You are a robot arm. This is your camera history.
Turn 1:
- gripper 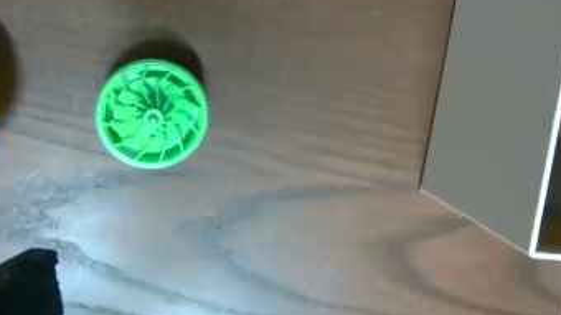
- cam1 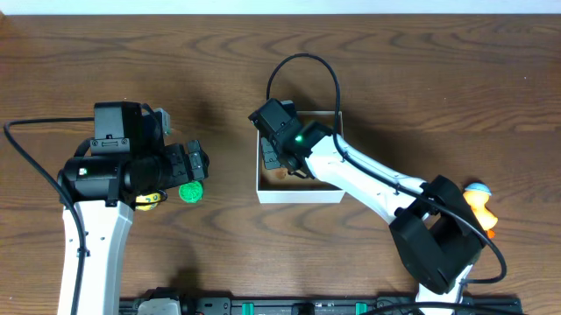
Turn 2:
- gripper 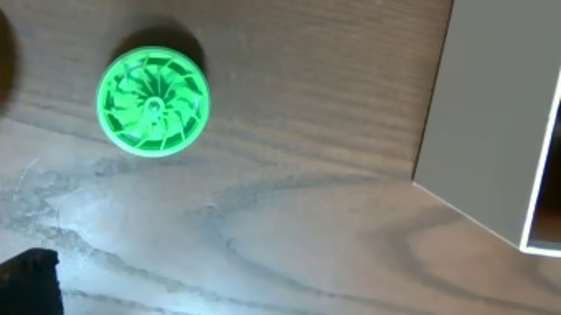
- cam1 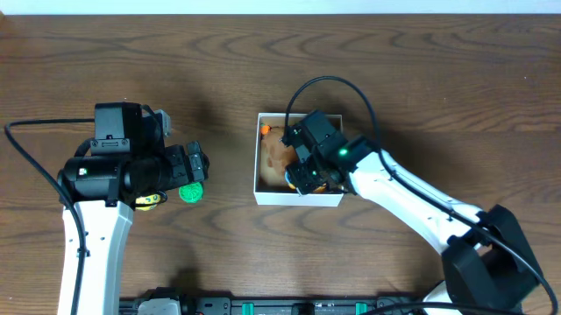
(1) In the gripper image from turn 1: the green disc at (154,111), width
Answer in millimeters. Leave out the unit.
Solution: 51
